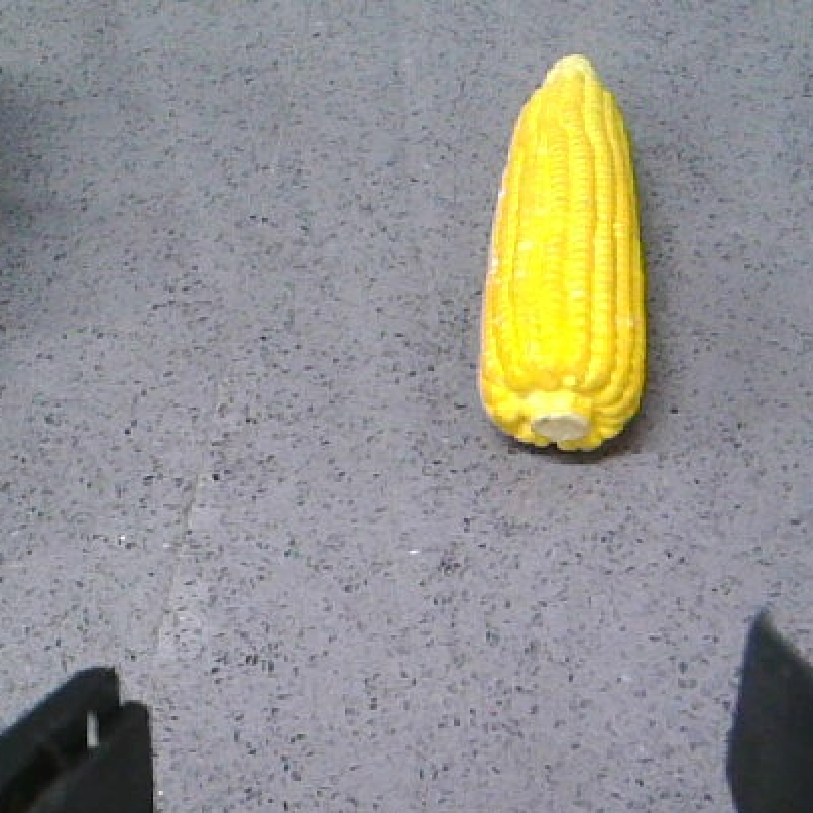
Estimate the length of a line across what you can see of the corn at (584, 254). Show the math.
Actual size ~ 5.0 cm
Endpoints: (489, 254), (644, 254)
Apparent size = 644 - 489 = 155 px
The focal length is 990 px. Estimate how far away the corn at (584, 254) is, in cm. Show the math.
Distance = focal length * actual size / apparent size = 990 * 5.0 / 155 = 31.9 cm
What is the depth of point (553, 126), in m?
0.35
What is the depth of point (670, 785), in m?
0.26
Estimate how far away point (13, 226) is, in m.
0.40
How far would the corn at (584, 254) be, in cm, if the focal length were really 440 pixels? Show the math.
Distance = focal length * actual size / apparent size = 440 * 5.0 / 155 = 14.2 cm
